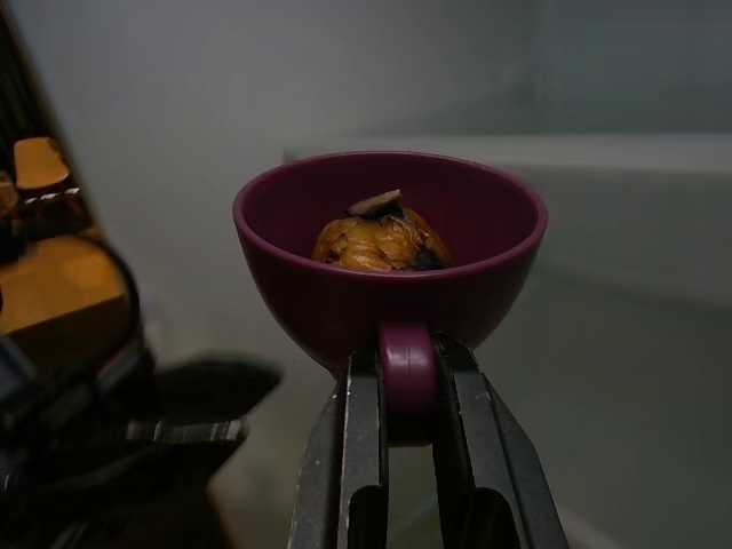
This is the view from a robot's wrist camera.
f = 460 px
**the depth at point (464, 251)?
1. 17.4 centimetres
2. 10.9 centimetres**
1

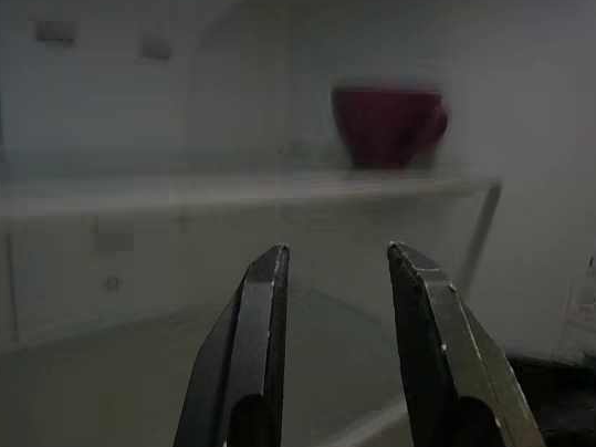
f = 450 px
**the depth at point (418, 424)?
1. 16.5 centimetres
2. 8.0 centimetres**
2

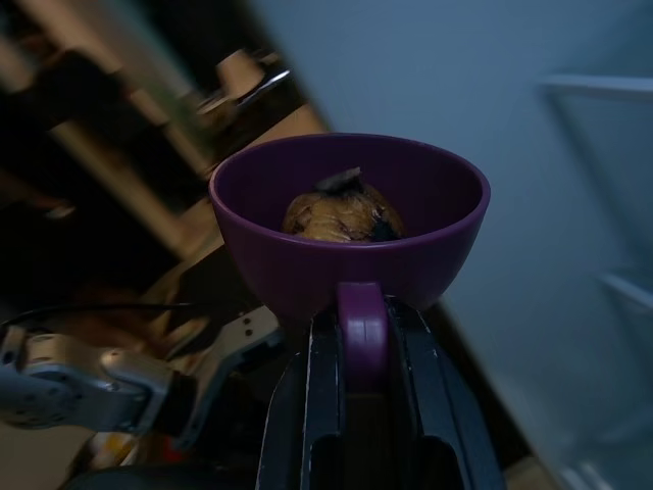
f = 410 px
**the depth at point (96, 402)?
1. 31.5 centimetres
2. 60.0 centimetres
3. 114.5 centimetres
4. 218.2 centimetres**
1

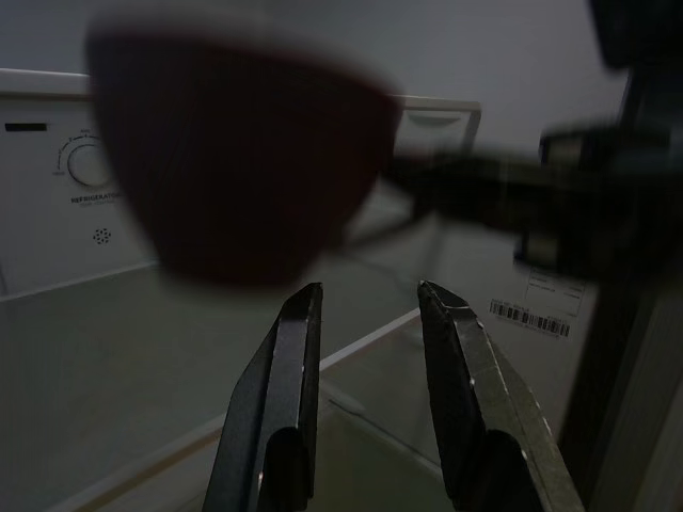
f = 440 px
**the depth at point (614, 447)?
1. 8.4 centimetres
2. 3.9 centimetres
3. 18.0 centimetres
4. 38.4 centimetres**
4

